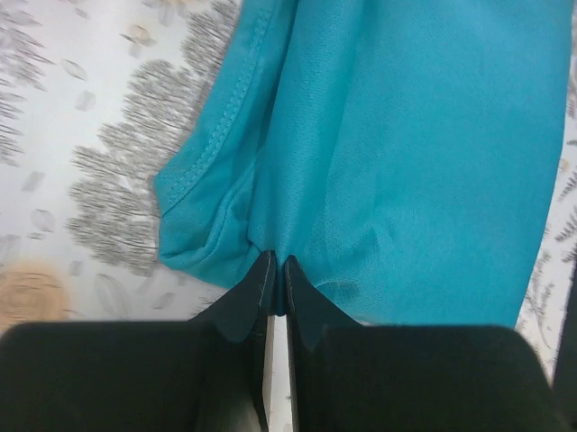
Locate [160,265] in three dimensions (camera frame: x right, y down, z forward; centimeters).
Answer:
(-5.2, 2.0, 15.3)

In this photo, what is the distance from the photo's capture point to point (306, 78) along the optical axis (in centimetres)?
14.5

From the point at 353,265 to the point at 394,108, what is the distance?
82 millimetres

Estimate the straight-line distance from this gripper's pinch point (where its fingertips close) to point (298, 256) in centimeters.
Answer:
1.0

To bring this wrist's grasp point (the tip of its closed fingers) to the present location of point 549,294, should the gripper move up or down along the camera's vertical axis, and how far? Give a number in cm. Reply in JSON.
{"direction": "down", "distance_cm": 3.9}

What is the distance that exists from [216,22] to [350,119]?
0.075 metres

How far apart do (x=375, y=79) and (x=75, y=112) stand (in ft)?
0.442

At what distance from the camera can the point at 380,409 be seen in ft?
0.100

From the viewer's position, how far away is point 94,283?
0.469 ft

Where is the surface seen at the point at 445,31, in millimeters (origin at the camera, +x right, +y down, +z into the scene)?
(86, -98, 182)

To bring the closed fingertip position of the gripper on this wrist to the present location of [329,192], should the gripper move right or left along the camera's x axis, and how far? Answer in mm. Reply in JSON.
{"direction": "right", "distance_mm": 24}

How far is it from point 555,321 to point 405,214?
187 millimetres

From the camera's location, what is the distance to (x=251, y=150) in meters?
0.158

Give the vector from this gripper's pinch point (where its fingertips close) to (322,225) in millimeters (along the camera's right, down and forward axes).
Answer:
(21, -15, 18)

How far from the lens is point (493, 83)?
196 millimetres

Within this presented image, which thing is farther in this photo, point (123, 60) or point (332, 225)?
point (332, 225)

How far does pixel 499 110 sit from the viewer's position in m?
0.199

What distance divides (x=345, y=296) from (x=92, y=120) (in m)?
0.136

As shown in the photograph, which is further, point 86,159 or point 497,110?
point 497,110

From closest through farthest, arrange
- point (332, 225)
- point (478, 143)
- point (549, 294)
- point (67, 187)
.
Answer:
point (67, 187) → point (332, 225) → point (478, 143) → point (549, 294)

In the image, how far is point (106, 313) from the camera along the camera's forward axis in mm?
145

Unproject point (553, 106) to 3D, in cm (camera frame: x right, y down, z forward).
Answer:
(16.5, -6.9, 21.2)

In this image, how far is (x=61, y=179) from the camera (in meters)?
0.136

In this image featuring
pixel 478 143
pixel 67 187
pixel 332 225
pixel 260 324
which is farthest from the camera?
pixel 478 143

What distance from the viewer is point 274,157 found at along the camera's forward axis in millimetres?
146

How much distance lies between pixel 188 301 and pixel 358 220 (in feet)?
0.290

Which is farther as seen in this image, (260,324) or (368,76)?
(368,76)
